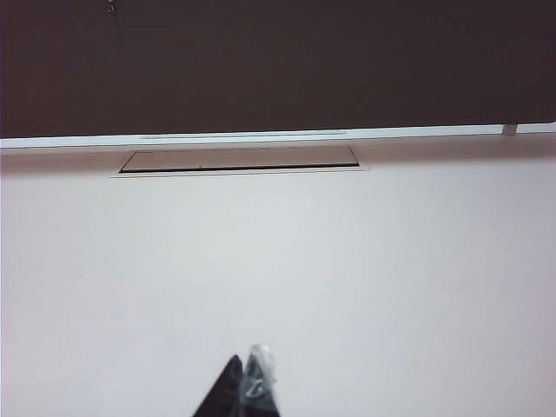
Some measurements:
- Need depth of the spot at pixel (x=396, y=281) from the camera. Answer in cm.
- The distance between the lens and the spot at pixel (x=396, y=281) is 36.7 centimetres.
- How far is the spot at pixel (x=259, y=284) from me, looking through this camera in cm?
- The spot at pixel (x=259, y=284) is at a depth of 36.5 centimetres.
- closer one? the spot at pixel (x=285, y=130) / the spot at pixel (x=440, y=274)
- In the depth comparison of the spot at pixel (x=285, y=130) and the spot at pixel (x=440, y=274), the closer one is the spot at pixel (x=440, y=274).
